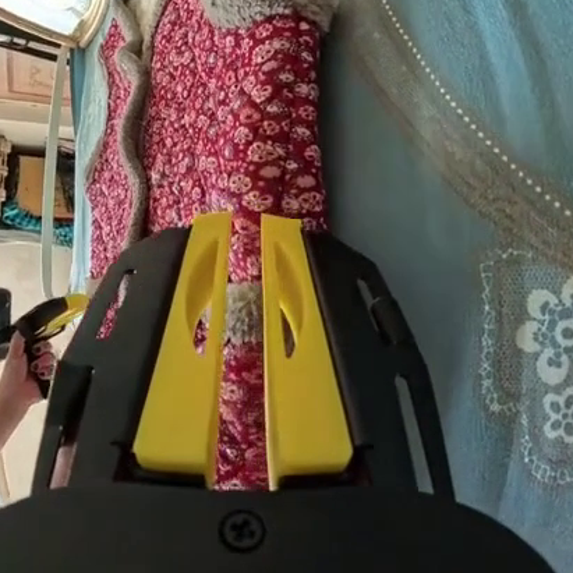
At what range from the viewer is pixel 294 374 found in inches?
3.03

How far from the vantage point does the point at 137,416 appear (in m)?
0.066

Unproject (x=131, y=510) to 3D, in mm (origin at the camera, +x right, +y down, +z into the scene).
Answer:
(-21, 33, 49)

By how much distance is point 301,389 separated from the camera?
75mm

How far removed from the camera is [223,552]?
4.7 cm

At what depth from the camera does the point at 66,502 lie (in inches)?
1.87

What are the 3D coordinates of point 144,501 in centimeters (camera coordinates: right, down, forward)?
(-2.0, 3.2, 5.0)

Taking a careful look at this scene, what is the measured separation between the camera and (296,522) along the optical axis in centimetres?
5.1

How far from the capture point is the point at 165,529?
4.8 cm

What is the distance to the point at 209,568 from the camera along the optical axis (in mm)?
45

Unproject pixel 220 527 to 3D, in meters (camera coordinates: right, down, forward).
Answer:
(-0.008, 0.034, 0.049)

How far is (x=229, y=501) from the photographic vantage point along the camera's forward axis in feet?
0.172
